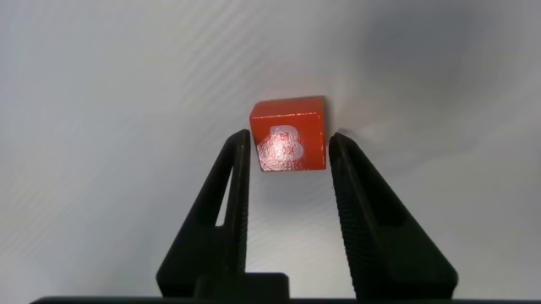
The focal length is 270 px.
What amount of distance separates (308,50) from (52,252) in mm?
235

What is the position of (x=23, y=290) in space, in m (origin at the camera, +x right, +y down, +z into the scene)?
(-0.213, 0.122, 0.238)

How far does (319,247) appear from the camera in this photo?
16.9 centimetres

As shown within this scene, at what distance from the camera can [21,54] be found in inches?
5.10

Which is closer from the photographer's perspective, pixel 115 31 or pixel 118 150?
pixel 115 31

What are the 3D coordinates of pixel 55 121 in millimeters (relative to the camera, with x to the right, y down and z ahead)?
(-114, -16, 146)

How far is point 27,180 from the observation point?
0.17 metres

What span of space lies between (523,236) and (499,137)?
0.222 ft

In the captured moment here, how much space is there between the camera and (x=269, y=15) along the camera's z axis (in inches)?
4.26

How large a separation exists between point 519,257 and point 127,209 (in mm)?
234

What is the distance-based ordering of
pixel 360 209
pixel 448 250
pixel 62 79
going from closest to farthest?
pixel 360 209, pixel 62 79, pixel 448 250

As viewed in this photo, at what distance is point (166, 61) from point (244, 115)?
0.04m

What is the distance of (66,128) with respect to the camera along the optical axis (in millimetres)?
148

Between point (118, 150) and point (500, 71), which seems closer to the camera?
point (500, 71)

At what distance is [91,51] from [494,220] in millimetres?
219

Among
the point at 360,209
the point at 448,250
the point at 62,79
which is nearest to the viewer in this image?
the point at 360,209

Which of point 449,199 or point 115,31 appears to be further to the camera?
point 449,199

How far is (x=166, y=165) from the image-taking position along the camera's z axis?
15.2 centimetres

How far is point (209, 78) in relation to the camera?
124mm

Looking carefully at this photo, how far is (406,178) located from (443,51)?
6.1cm

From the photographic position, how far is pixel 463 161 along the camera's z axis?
129mm

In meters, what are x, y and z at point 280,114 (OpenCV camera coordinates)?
(0.006, -0.015, 0.113)

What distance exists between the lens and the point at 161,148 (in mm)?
146
